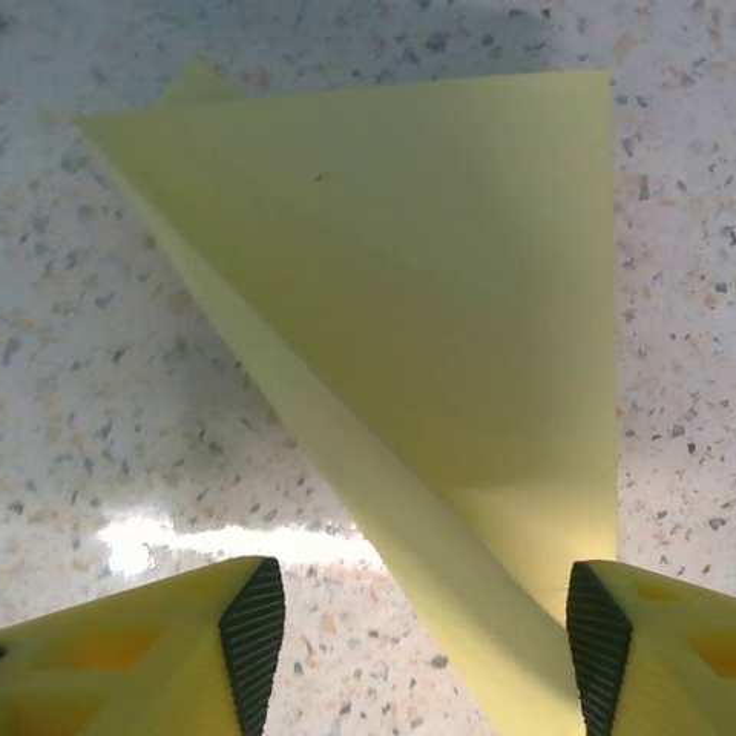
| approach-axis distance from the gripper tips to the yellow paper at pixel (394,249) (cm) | 3.7 |
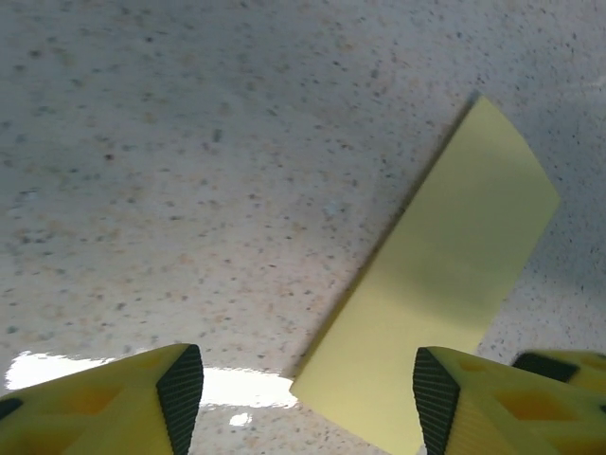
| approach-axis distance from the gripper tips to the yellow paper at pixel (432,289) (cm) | 11.4 |
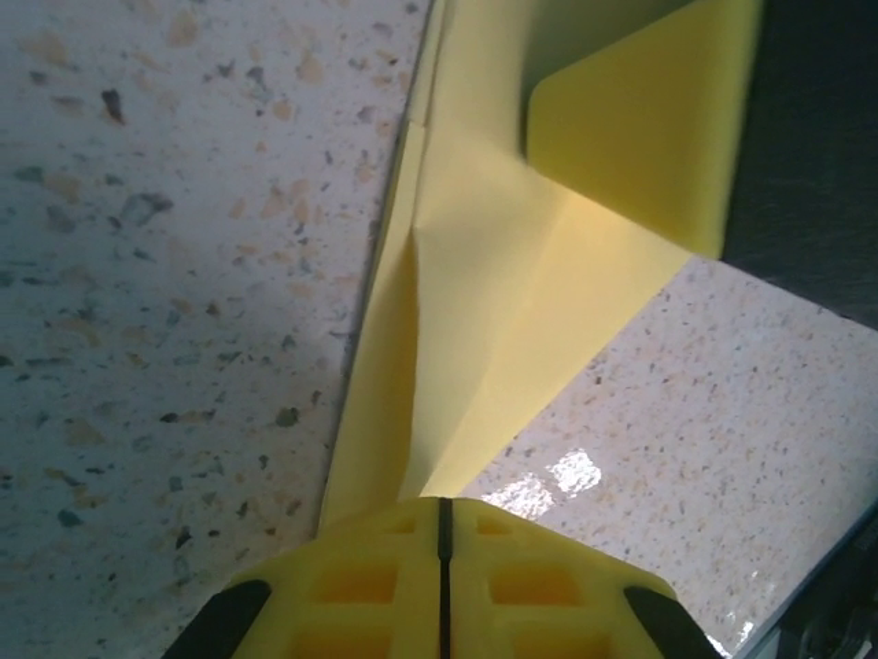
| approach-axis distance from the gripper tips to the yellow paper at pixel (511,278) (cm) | 3.0 |
